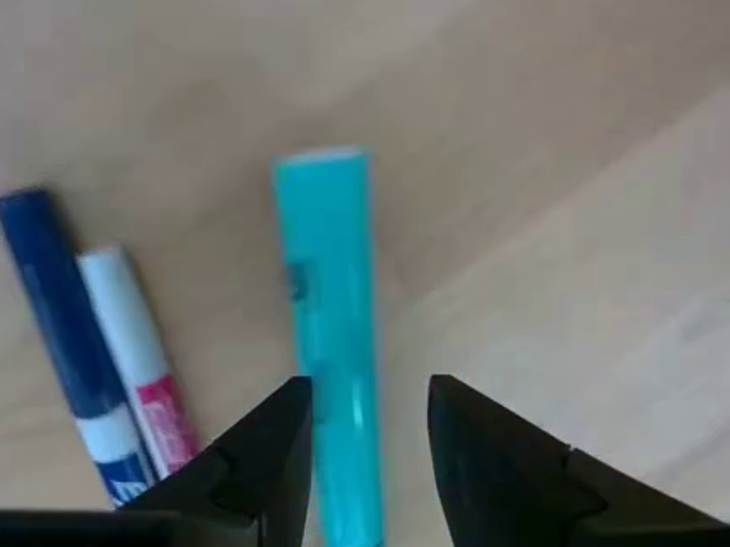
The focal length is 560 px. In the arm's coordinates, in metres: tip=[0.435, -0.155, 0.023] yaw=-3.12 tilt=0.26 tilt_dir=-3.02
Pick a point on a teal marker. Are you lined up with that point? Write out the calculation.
Teal marker: pixel (329, 359)
Spot straight below the gripper: (336, 375)
Error right in the picture ~ -0.002 m
Error up in the picture ~ 0.003 m
Picture right, in the arm's axes = (cos(yaw), sin(yaw)) = (cos(-3.12), sin(-3.12)) = (-1.000, -0.022)
Picture up, in the arm's axes = (-sin(yaw), cos(yaw)) = (0.022, -1.000)
Move = error right * picture right + error up * picture up = -0.002 * (-1.000, -0.022) + 0.003 * (0.022, -1.000) = (0.002, -0.003) m
Goal = tip + move = (0.435, -0.155) + (0.002, -0.003) = (0.437, -0.158) m
Distance to move = sqrt(0.002**2 + (-0.003)**2) = 0.004 m
Lined up (within 0.02 m)? 0.004 < 0.02, so yes
